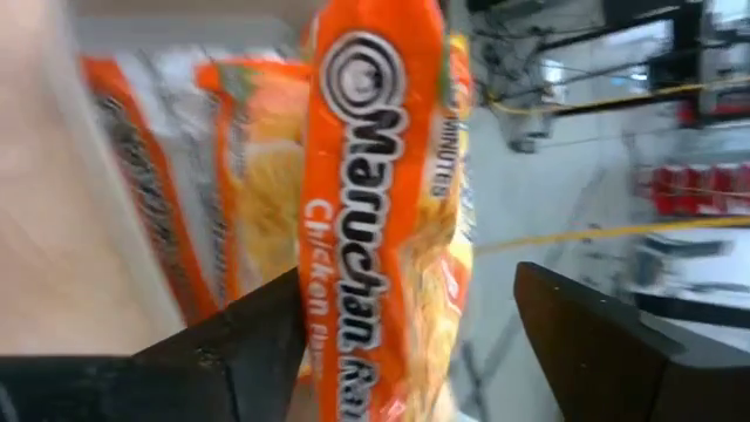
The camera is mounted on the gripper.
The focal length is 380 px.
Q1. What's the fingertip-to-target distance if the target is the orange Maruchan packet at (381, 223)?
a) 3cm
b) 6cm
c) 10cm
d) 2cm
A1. a

